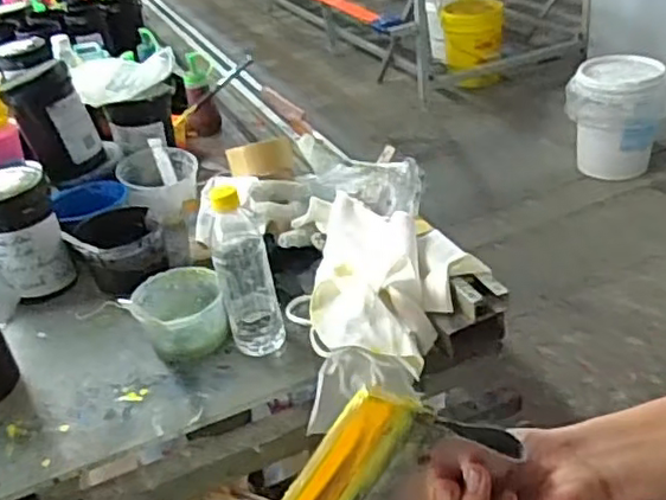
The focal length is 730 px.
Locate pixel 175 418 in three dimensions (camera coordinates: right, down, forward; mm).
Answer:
(-177, 191, 821)

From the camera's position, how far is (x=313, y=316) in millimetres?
926

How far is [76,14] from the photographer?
2.022m

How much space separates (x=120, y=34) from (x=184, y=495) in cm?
159.8

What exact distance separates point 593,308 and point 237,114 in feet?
4.067

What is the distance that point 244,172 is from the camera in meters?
1.203

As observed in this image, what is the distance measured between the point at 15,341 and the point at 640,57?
2409 mm

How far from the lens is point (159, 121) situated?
1310 mm

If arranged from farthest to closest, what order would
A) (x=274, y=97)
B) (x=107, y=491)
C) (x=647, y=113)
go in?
1. (x=647, y=113)
2. (x=274, y=97)
3. (x=107, y=491)

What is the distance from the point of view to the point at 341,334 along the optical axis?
2.847ft

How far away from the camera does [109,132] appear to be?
4.261 ft

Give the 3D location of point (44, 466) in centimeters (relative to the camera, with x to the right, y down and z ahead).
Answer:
(-31.1, 23.3, 78.5)

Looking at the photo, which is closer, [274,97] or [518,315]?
[274,97]

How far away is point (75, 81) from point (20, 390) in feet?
1.876

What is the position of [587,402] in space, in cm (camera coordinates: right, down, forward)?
(65.9, 39.4, 185.5)

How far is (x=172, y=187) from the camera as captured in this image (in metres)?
1.198

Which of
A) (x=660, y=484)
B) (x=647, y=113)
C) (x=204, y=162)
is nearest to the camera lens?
(x=660, y=484)

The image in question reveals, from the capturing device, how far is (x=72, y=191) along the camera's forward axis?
123.1 centimetres

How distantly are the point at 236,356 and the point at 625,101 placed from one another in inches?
82.08

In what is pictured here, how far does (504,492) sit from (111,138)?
1.077 meters

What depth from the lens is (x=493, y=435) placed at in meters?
0.420

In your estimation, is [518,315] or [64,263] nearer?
[64,263]

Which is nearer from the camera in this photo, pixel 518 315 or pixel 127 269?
pixel 127 269
